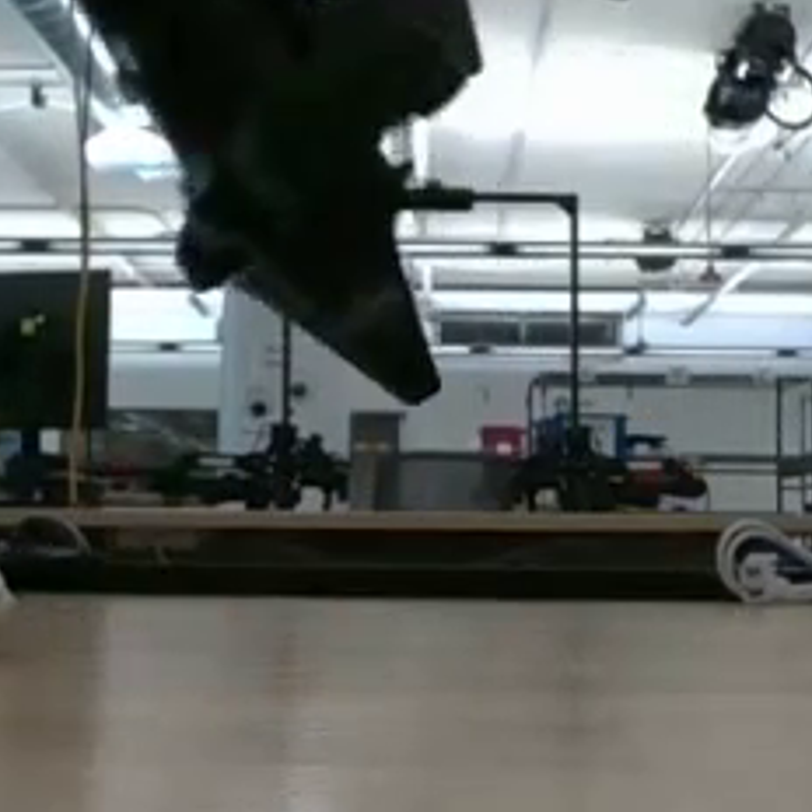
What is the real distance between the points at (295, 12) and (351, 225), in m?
0.07
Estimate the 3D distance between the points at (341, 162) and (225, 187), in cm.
5.7
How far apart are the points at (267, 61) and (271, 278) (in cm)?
6.7
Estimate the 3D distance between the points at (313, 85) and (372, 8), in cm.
9.4
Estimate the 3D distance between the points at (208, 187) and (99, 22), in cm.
6.2
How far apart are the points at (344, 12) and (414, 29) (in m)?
0.08
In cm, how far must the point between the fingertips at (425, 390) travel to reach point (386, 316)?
3.1
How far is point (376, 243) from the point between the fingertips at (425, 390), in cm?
5.4
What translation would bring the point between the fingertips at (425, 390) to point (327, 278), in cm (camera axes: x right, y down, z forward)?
-3.1, -3.5, -2.9
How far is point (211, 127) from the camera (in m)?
0.35
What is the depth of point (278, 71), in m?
0.29
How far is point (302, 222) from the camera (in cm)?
34.6
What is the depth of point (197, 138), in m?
0.36
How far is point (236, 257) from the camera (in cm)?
46.2
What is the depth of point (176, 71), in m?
0.35
